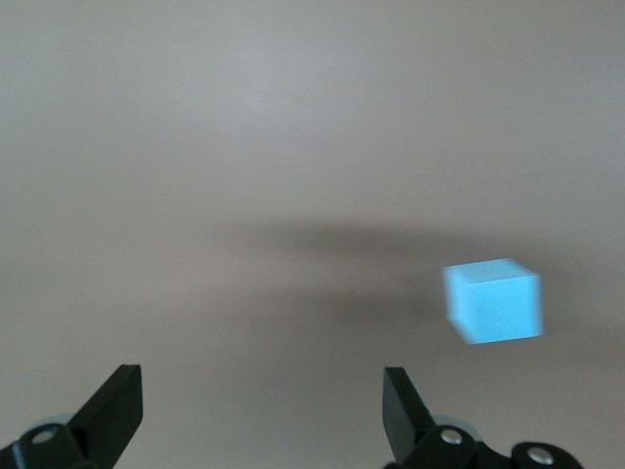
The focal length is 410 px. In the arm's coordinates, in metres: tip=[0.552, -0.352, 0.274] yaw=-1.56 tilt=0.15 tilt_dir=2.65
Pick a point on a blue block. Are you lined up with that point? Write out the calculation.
Blue block: at (492, 294)
Going straight down, the gripper lands at: (298, 221)
Offset right in the picture ~ 0.180 m
Offset up in the picture ~ -0.056 m
Picture right, in the arm's axes = (cos(yaw), sin(yaw)) = (cos(-1.56), sin(-1.56)) = (0.011, -1.000)
Picture up, in the arm's axes = (-sin(yaw), cos(yaw)) = (1.000, 0.011)
Move = offset right * picture right + offset up * picture up = 0.180 * (0.011, -1.000) + (-0.056) * (1.000, 0.011) = (-0.054, -0.181) m
Goal = tip + move = (0.552, -0.352) + (-0.054, -0.181) = (0.498, -0.533) m
Length of the move = sqrt((-0.054)**2 + (-0.181)**2) = 0.189 m
Lined up (within 0.02 m)? 0.189 >= 0.02, so no
